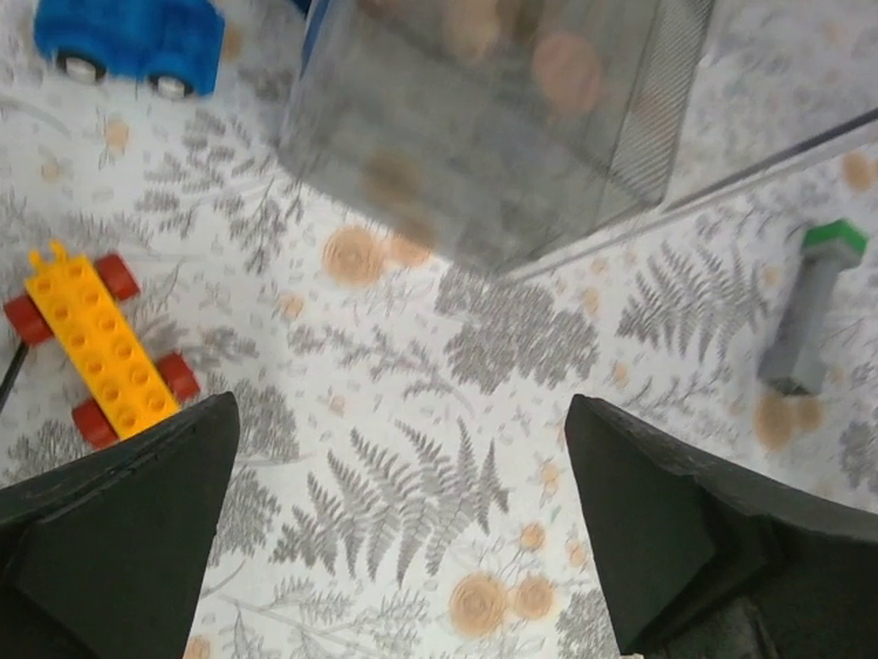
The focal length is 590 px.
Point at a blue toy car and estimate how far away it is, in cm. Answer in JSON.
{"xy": [151, 40], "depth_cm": 32.4}
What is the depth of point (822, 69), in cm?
55.6
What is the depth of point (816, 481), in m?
0.487
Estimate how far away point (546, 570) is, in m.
0.398
